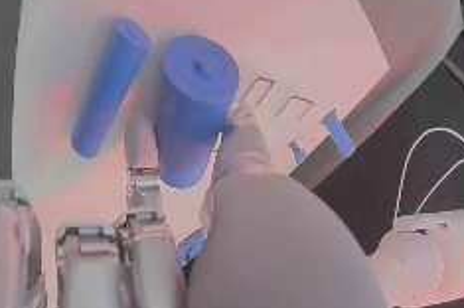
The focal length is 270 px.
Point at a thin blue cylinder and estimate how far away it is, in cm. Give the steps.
Location: (111, 85)
Edges: (84, 157), (135, 24)
Apparent span = sqrt((135 - 84)**2 + (157 - 24)**2) = 142 px
Actual span ~ 4.8 cm
Depth = focal length * actual span / apparent span = 270 * 4.8 / 142 = 9.1 cm
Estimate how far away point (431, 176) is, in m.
0.558
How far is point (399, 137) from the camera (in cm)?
60.8
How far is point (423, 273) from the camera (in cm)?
28.8
